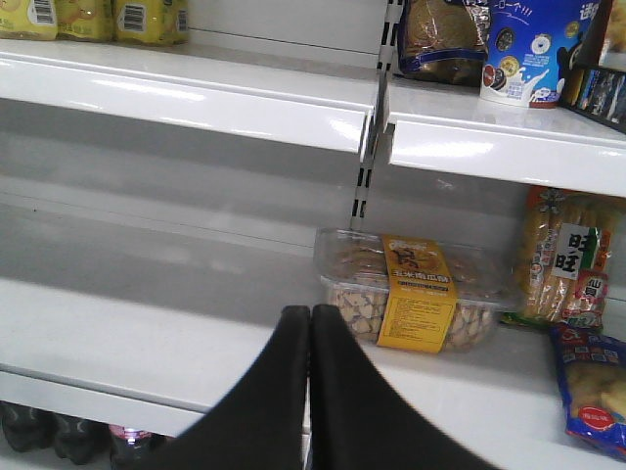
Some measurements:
What's the depth of the spot at x=215, y=442 in this frame? 6.3 cm.
What's the depth of the spot at x=290, y=155 in this frame? 72.1 cm.
What's the depth of the spot at x=115, y=72 in this frame? 35.1 cm.
What's the depth of the spot at x=449, y=120 in this frame? 31.0 cm.
What's the depth of the spot at x=558, y=366 in this frame? 55.8 cm.
What's the depth of the spot at x=480, y=379 in this frame? 54.1 cm.
Give an estimate of the distance between the spot at x=449, y=120 and the spot at x=480, y=379. 34.8 cm.
